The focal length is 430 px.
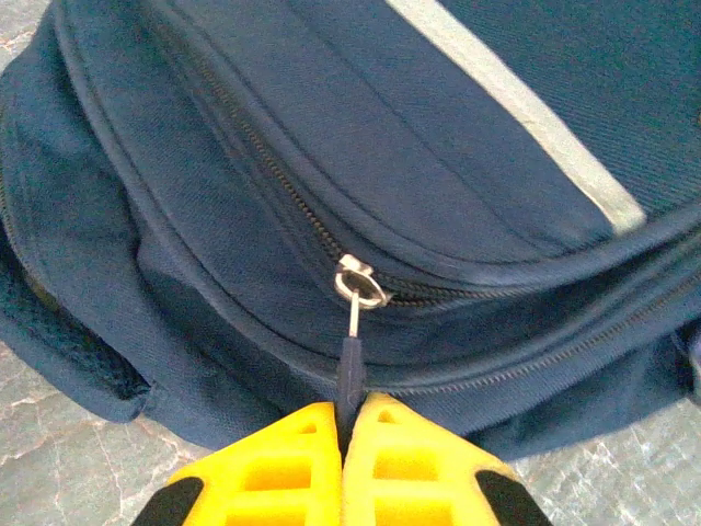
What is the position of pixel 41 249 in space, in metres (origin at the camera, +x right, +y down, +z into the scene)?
(-0.109, -0.005, 0.153)

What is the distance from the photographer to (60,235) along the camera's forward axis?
154mm

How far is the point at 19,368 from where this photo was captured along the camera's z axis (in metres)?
0.19

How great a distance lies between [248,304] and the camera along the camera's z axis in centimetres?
12.4

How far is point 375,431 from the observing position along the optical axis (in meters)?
0.07

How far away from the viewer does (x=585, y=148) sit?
0.10m

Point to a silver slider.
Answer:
(359, 285)

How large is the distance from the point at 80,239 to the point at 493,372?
0.479ft

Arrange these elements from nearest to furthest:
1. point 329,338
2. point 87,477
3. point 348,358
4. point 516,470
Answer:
point 348,358 < point 329,338 < point 87,477 < point 516,470

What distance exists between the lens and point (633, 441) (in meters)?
0.23

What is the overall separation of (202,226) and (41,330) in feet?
0.31

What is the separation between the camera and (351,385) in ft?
0.28

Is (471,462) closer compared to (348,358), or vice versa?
(471,462)

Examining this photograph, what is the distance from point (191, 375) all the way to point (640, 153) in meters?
0.15

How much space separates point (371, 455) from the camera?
0.07m

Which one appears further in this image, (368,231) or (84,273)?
(84,273)

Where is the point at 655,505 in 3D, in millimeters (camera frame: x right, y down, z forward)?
(161, 125, 222)

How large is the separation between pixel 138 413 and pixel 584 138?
187 mm
